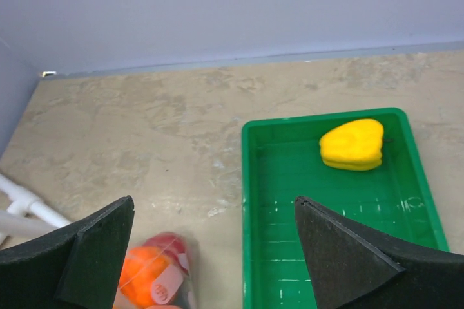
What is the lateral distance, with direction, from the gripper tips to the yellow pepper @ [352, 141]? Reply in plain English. The left/right gap between the gripper fingers and the yellow pepper @ [352, 141] measures 7.9 inches right.
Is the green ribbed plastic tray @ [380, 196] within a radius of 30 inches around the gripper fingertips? Yes
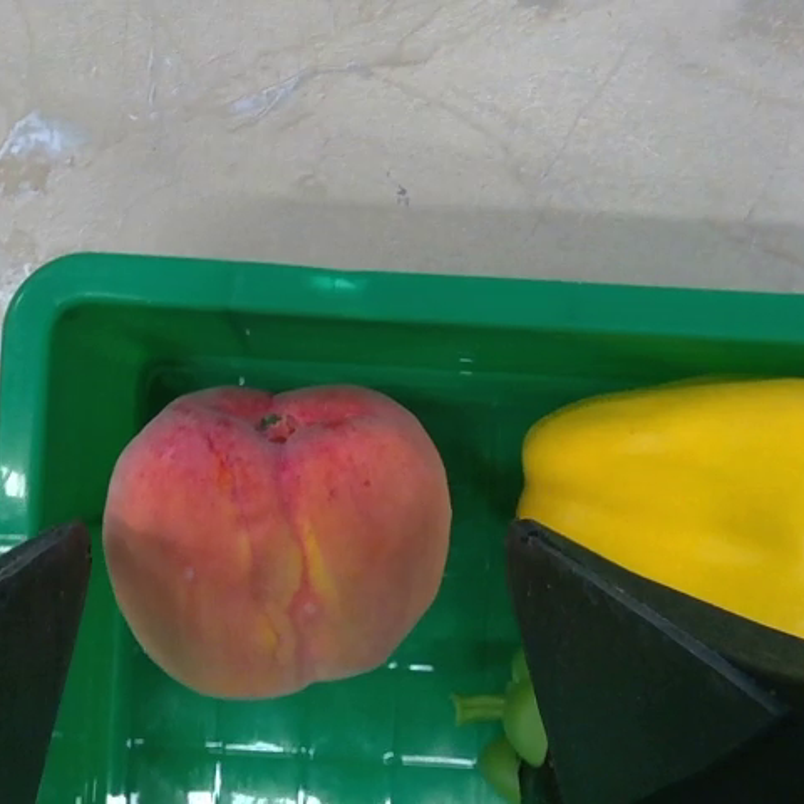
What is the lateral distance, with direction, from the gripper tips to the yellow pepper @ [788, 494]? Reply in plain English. The left/right gap between the gripper fingers and the yellow pepper @ [788, 494] measures 4.0 inches right.
